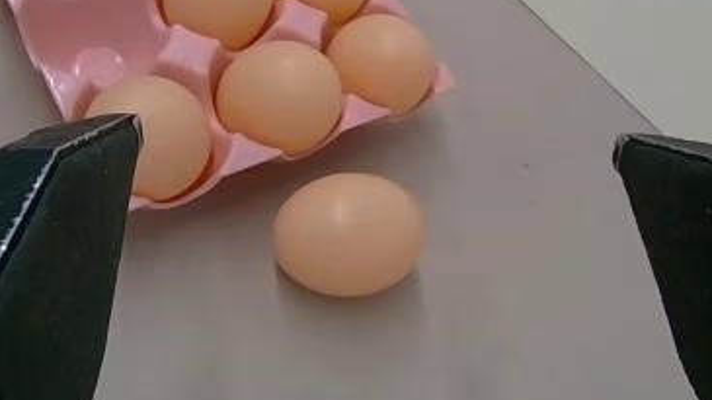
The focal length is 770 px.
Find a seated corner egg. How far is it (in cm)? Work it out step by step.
Position in the image: (157, 133)
Opposite edges: (127, 80), (189, 188)
Span in pixels = sqrt((189 - 127)^2 + (188 - 80)^2) = 125 px
Real span ≈ 3.8 cm
Distance = focal length * real span / span in pixels = 770 * 3.8 / 125 = 23.4 cm
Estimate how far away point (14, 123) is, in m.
0.262
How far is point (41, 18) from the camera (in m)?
0.260
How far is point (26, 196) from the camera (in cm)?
6.8
